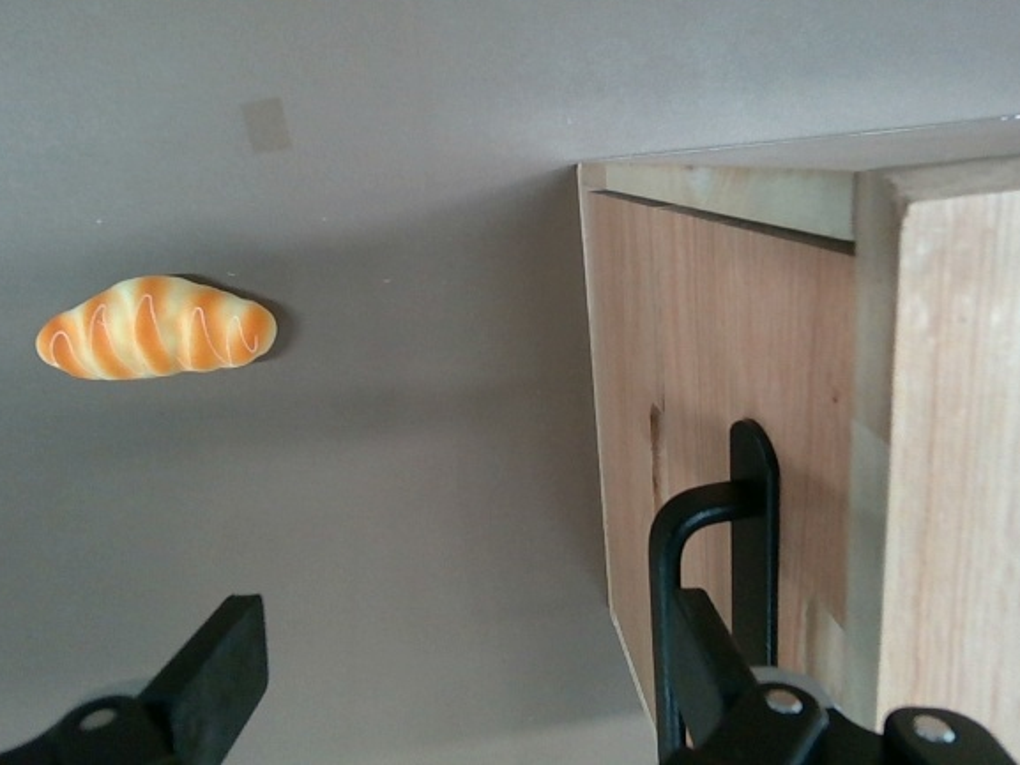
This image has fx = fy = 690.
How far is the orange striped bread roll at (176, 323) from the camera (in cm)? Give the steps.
Real size ≈ 13.5 cm
Edge pixels: (35, 340), (269, 312)
Size in pixels = sqrt((269 - 35)^2 + (340 - 312)^2) = 236 px
Depth = focal length * real size / size in pixels = 690 * 13.5 / 236 = 39.5 cm
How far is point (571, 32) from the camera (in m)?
0.410
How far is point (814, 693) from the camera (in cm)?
10.4
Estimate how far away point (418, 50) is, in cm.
40.4
